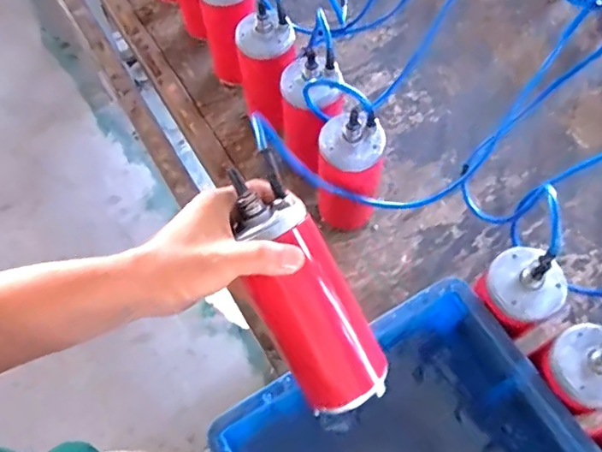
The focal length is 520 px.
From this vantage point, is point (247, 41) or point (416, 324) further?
point (247, 41)

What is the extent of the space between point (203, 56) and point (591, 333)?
0.701 meters

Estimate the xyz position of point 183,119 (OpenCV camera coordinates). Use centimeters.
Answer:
(-18.5, -16.7, 82.4)

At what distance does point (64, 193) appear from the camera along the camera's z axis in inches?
70.03

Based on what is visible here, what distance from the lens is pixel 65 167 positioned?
1761 millimetres

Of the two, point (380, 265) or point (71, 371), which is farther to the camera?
point (71, 371)

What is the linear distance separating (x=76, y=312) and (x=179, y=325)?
1069 millimetres

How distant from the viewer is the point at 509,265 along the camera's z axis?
1.706 feet

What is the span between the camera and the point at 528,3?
0.886 meters

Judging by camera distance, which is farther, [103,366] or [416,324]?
[103,366]

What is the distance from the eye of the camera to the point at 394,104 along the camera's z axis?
81.6 cm

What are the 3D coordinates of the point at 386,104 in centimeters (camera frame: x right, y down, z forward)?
(13.3, -19.0, 82.1)

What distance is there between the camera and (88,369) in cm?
131.3

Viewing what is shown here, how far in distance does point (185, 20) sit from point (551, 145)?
2.058ft

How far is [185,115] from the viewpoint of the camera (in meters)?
0.827

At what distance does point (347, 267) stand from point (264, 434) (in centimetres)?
23.5

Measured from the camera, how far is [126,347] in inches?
53.66

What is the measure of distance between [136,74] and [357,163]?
1.438m

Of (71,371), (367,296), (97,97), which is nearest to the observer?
(367,296)

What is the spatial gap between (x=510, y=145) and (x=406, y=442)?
0.445 m

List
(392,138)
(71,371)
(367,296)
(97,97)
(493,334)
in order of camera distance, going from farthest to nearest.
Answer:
(97,97) → (71,371) → (392,138) → (367,296) → (493,334)

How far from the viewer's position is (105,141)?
1750 millimetres

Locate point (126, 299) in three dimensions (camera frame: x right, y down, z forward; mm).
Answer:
(-131, 55, 391)
